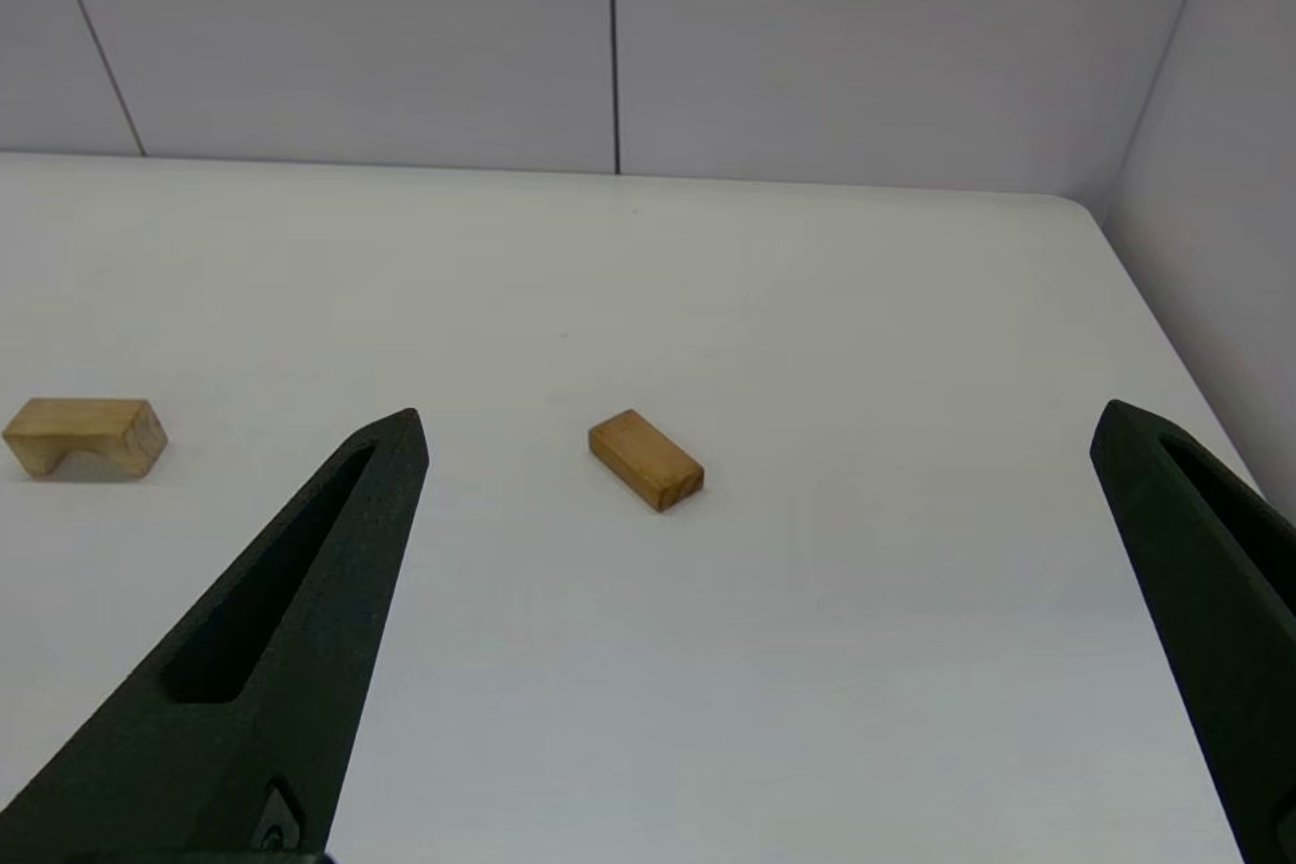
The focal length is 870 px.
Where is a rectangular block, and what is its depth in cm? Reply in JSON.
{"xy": [645, 459], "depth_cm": 42.5}
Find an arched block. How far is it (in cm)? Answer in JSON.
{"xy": [83, 438], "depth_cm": 41.3}
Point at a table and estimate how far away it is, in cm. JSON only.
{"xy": [890, 317], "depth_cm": 56.6}
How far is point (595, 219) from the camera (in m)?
0.667
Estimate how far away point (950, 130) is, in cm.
68.0
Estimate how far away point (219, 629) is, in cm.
8.5
